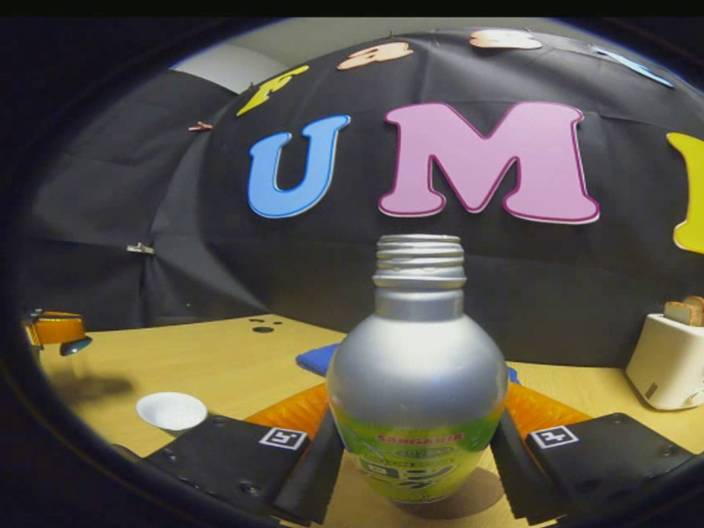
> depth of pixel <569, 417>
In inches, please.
2.4
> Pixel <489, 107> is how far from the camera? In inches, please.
14.5
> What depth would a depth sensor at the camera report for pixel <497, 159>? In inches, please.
14.4
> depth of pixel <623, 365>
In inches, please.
10.5
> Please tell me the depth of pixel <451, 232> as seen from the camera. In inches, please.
16.8
